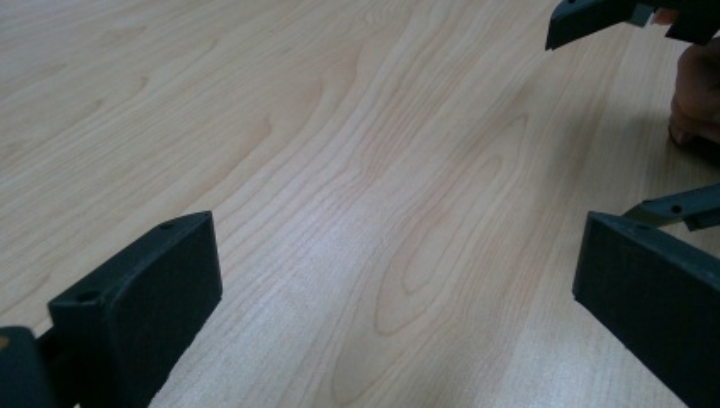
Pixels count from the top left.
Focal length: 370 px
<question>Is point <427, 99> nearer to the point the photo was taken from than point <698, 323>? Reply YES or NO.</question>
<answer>NO</answer>
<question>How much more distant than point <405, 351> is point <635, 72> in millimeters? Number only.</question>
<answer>134</answer>
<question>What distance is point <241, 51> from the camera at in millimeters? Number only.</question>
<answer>272</answer>
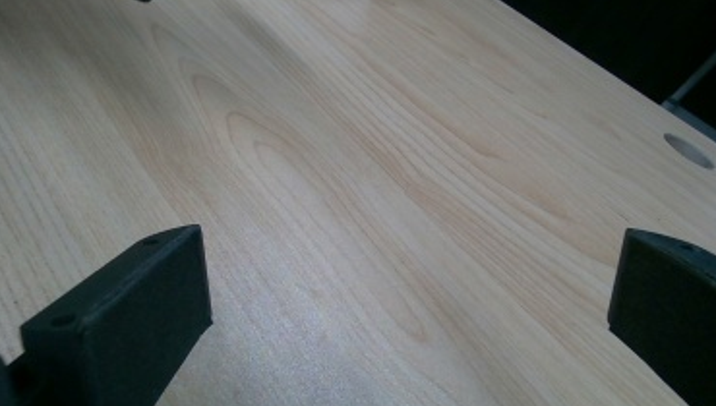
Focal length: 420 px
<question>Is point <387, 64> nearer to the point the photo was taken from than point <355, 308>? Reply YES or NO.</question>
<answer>NO</answer>
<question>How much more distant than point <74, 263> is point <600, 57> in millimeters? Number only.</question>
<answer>1560</answer>
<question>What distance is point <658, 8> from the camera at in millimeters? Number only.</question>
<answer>1501</answer>
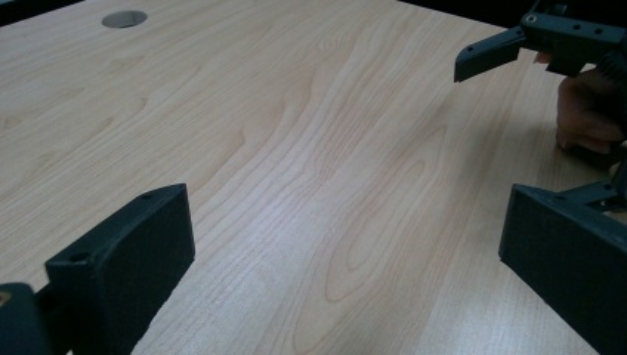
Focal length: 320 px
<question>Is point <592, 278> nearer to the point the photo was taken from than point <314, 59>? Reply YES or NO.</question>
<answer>YES</answer>
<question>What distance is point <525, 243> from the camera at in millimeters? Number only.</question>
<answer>82</answer>
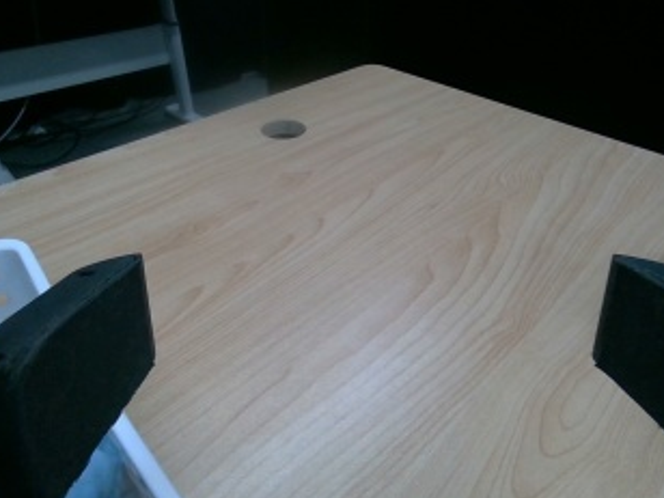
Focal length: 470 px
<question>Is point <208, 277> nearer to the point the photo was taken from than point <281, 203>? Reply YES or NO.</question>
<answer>YES</answer>
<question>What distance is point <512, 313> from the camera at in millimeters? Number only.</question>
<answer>309</answer>
